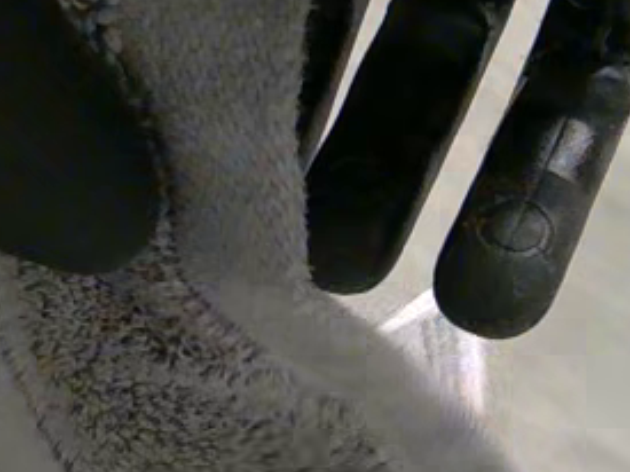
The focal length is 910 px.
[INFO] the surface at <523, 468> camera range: 58.6 cm.
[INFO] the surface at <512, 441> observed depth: 59.3 cm.
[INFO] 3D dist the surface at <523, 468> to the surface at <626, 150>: 21.4 cm.
